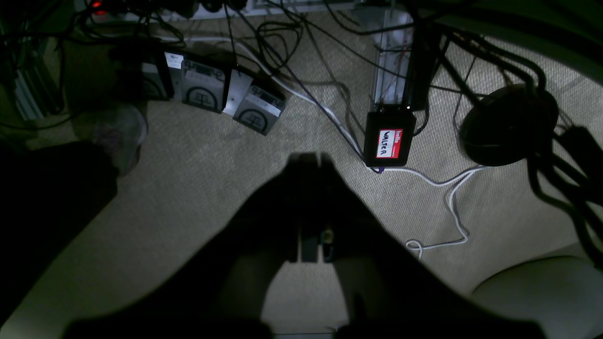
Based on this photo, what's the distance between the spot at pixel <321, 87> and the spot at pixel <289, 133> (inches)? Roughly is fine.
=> I get 4 inches.
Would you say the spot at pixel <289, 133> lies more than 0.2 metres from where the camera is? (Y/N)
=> Y
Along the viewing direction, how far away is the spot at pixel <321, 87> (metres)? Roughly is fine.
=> Around 0.45 metres.
